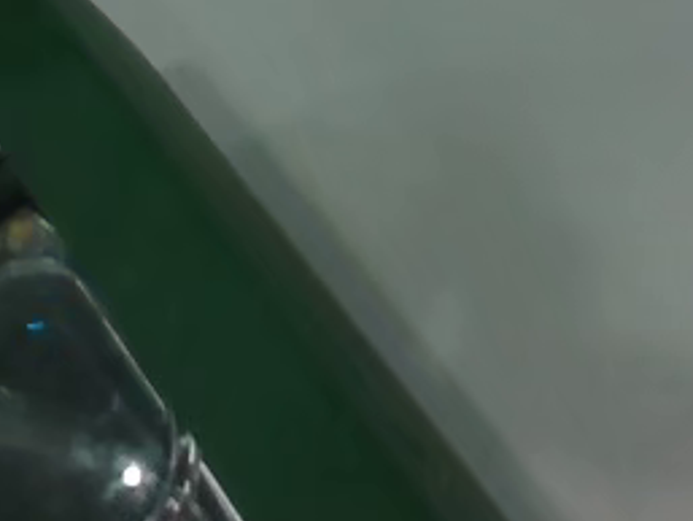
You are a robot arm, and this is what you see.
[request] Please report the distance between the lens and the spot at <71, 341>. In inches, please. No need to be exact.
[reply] 10 in
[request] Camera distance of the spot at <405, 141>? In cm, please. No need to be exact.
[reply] 26 cm
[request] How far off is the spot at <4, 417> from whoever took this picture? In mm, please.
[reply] 239 mm
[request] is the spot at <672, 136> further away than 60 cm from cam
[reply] no
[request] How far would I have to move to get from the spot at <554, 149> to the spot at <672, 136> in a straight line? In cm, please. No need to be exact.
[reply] 2 cm
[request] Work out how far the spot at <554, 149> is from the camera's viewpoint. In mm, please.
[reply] 259 mm
